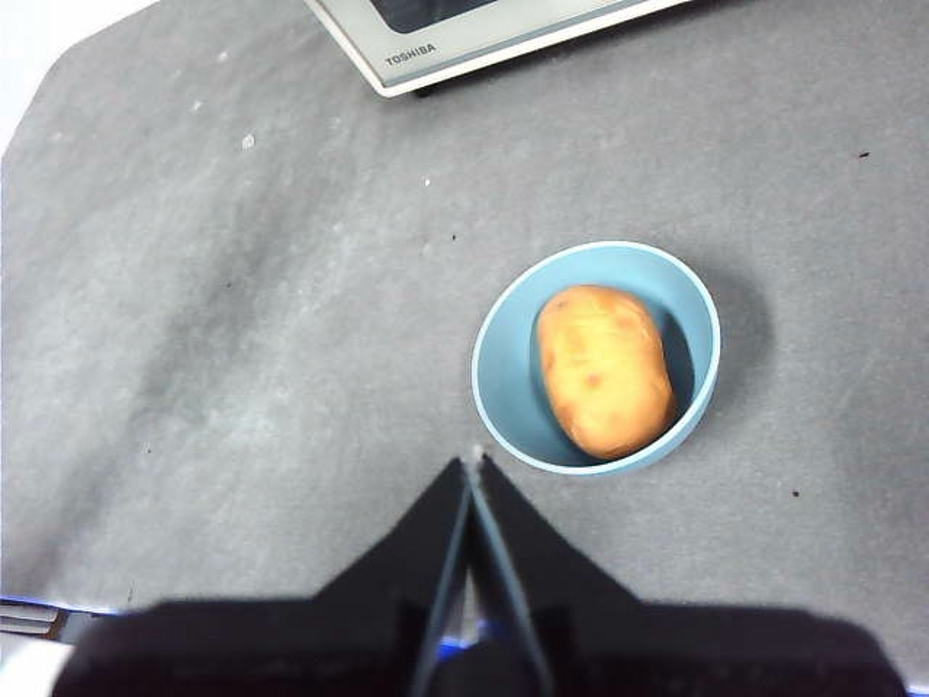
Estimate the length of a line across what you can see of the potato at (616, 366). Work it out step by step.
True size ~ 5.8 cm
Opposite edges: (542, 383), (664, 356)
Apparent size = sqrt((664 - 542)**2 + (383 - 356)**2) = 125 px
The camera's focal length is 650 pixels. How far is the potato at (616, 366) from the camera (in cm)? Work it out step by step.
Distance = focal length * true size / apparent size = 650 * 5.8 / 125 = 30.2 cm
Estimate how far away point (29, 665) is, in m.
0.460
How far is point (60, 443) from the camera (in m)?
0.557
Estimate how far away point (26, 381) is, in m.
0.626
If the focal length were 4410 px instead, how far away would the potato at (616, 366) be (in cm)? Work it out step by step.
Distance = focal length * true size / apparent size = 4410 * 5.8 / 125 = 204.6 cm
